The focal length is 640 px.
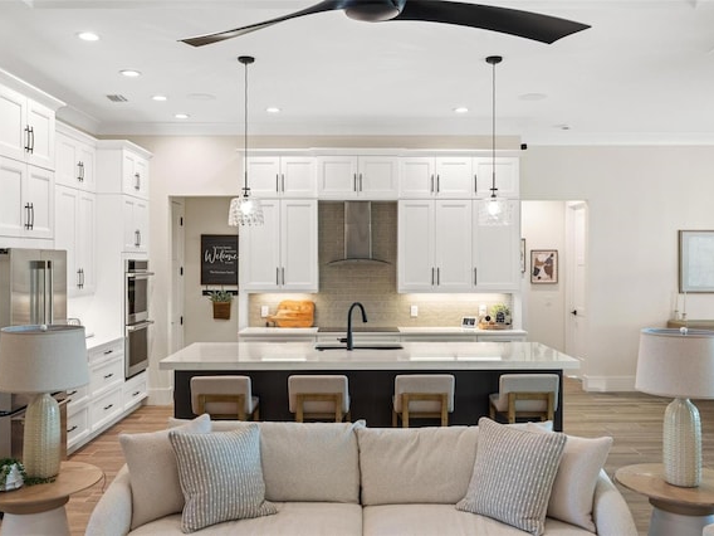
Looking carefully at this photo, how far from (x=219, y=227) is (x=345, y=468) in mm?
5383

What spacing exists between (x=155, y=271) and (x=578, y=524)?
5.49 m

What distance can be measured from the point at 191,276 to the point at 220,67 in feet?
11.4

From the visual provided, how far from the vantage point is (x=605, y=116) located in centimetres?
670

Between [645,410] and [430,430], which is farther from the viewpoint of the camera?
[645,410]

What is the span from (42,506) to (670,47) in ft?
15.5

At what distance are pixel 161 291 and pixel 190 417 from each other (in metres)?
2.90

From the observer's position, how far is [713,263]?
7.76m

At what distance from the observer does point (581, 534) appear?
2598 mm

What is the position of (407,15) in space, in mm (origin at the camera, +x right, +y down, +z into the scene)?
(199, -986, 2496)

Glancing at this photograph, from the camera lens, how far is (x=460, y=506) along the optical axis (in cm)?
282

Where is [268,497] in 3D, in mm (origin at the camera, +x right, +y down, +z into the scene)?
(-410, 1062, 2953)

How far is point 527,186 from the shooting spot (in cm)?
771

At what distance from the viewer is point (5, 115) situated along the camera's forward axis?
4.04m

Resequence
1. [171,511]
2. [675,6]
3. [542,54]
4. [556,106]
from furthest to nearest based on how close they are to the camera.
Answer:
[556,106] → [542,54] → [675,6] → [171,511]

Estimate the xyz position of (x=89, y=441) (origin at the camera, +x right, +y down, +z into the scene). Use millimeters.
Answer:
(-2340, 1514, 5590)

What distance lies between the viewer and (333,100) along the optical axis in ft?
19.7

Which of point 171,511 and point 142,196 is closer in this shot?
point 171,511

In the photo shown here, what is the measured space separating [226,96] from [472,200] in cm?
277

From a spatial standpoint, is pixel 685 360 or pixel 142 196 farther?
pixel 142 196

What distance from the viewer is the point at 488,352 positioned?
4629mm

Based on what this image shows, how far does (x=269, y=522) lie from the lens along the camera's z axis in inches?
106

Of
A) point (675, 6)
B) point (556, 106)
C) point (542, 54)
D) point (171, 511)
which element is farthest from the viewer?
point (556, 106)
